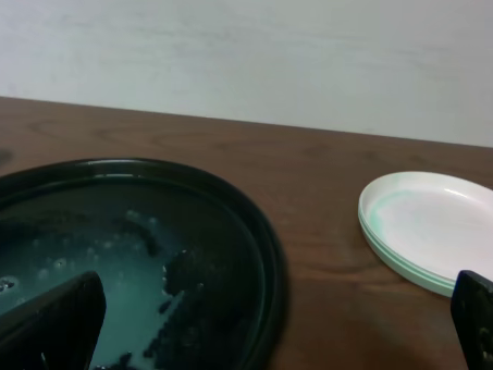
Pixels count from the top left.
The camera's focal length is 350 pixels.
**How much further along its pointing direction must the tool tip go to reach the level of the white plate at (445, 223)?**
262 mm

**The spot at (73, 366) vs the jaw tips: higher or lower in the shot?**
lower

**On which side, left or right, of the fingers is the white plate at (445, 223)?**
right

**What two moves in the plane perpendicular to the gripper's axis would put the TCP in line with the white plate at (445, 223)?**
right by 191 mm and down by 142 mm

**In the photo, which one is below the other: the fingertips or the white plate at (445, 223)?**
the fingertips

